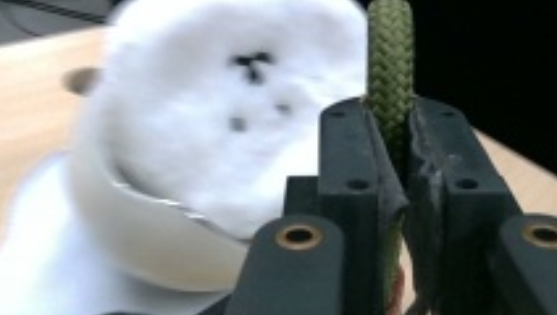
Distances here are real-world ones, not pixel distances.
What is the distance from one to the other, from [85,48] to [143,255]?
29.7 cm

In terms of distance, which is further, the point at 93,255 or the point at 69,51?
the point at 69,51

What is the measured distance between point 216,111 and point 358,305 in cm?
19.1

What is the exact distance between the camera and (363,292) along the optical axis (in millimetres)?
81

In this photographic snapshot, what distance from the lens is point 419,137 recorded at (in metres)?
0.099

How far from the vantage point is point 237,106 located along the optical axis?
270mm

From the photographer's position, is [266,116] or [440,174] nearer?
[440,174]

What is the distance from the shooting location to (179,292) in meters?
0.307

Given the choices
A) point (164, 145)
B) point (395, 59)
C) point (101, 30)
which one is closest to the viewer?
point (395, 59)

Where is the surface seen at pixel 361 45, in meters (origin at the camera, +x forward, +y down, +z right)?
(0.291, -0.058, 0.043)

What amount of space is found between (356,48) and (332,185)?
0.725ft

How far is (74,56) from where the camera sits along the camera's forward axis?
49.3 centimetres

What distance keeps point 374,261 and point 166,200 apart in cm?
18.3

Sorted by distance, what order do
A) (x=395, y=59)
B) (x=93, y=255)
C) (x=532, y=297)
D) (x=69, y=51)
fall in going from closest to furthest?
(x=532, y=297), (x=395, y=59), (x=93, y=255), (x=69, y=51)

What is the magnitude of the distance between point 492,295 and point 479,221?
0.43 inches

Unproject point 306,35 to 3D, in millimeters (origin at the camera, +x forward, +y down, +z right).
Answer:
(280, -61, 14)

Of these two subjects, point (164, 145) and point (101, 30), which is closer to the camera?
point (164, 145)

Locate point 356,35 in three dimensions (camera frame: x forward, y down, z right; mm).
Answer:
(289, -63, 40)

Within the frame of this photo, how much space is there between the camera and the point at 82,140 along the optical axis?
0.263 metres

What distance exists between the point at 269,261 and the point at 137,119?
185mm

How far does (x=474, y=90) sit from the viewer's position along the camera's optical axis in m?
1.044

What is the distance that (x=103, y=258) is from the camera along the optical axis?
0.313 meters

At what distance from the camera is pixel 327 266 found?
0.066m
